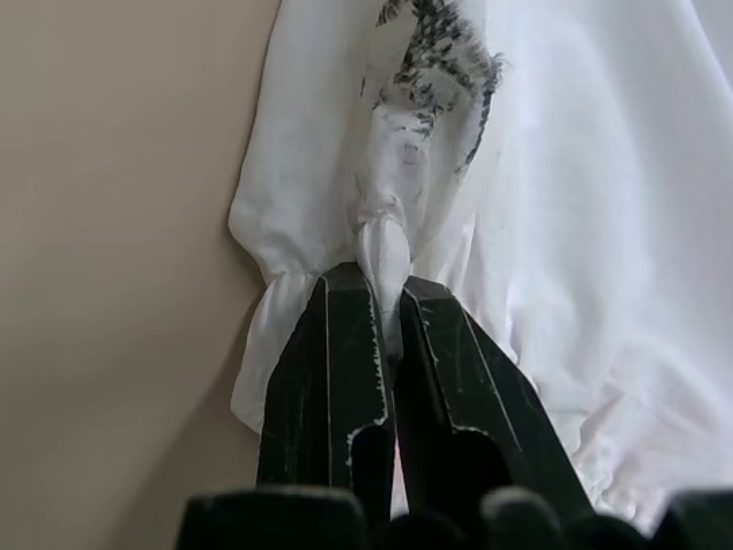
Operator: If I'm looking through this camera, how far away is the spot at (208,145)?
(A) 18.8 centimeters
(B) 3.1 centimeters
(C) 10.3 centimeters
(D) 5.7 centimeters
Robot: C
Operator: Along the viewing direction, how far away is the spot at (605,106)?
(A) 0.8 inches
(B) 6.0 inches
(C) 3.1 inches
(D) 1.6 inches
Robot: B
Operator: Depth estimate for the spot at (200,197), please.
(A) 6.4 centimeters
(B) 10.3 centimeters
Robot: B
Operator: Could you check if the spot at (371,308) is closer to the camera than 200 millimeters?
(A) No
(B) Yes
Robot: B
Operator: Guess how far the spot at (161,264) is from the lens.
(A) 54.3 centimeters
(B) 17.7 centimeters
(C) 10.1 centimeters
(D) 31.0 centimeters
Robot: C
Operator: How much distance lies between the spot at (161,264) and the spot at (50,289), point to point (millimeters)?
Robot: 20 millimeters
